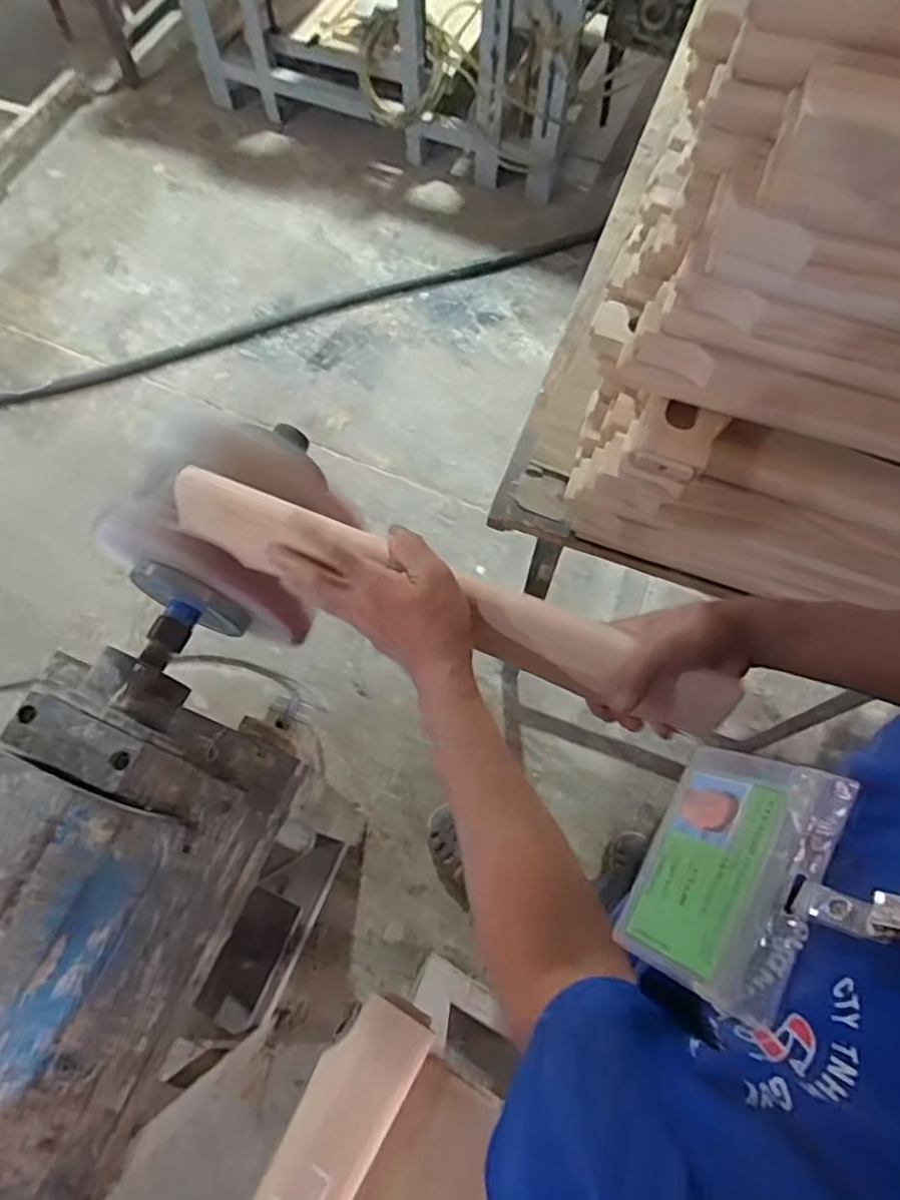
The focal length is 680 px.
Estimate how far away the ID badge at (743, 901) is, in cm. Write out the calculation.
Opposite edges: (807, 767), (712, 1009)
Actual span ≈ 11.2 cm
Apparent span = √((807 - 712)² + (1009 - 767)²) = 260 px
Depth = focal length · actual span / apparent span = 680 · 11.2 / 260 = 29.3 cm
